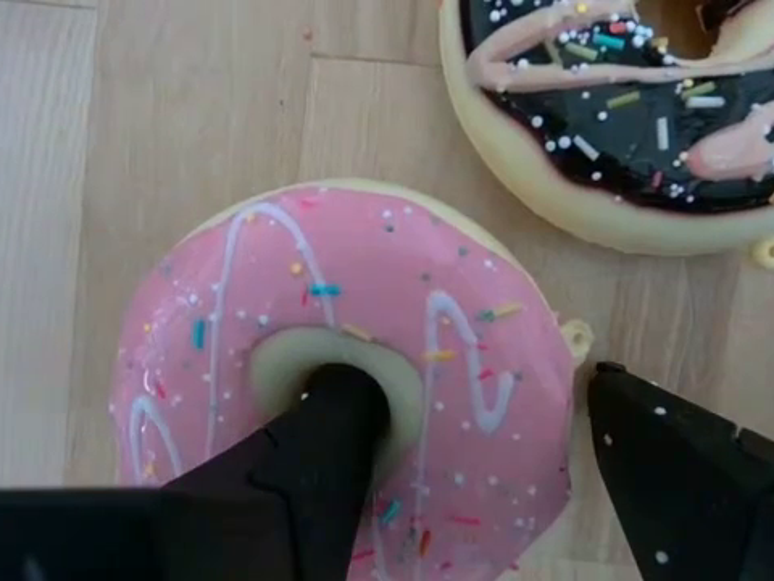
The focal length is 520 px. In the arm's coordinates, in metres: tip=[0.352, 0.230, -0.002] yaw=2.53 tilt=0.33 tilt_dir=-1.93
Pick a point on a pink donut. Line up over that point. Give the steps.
Pink donut: at (350, 355)
Where the gripper would land: (482, 382)
Error right in the picture ≈ -0.020 m
Error up in the picture ≈ 0.011 m
Picture right, in the arm's axes = (cos(yaw), sin(yaw)) = (cos(2.53), sin(2.53)) = (-0.819, 0.574)
Picture up, in the arm's axes = (-sin(yaw), cos(yaw)) = (-0.574, -0.819)
Move = error right · picture right + error up · picture up = -0.020 · (-0.819, 0.574) + 0.011 · (-0.574, -0.819) = (0.010, -0.020) m
Target = tip + move = (0.352, 0.230) + (0.010, -0.020) = (0.362, 0.210) m
Distance to move = √(0.010² + (-0.020)²) = 0.022 m
Lined up before the move (within 0.02 m)? 0.022 ≥ 0.02, so no
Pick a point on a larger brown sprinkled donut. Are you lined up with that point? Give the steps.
Larger brown sprinkled donut: at (687, 113)
Where the gripper would land: (482, 382)
Error right in the picture ≈ 0.028 m
Error up in the picture ≈ 0.045 m
Picture right, in the arm's axes = (cos(yaw), sin(yaw)) = (cos(2.53), sin(2.53)) = (-0.819, 0.574)
Picture up, in the arm's axes = (-sin(yaw), cos(yaw)) = (-0.574, -0.819)
Move = error right · picture right + error up · picture up = 0.028 · (-0.819, 0.574) + 0.045 · (-0.574, -0.819) = (-0.049, -0.021) m
Target = tip + move = (0.352, 0.230) + (-0.049, -0.021) = (0.303, 0.209) m
Distance to move = √((-0.049)² + (-0.021)²) = 0.053 m
Lined up (within 0.02 m)? 0.053 ≥ 0.02, so no
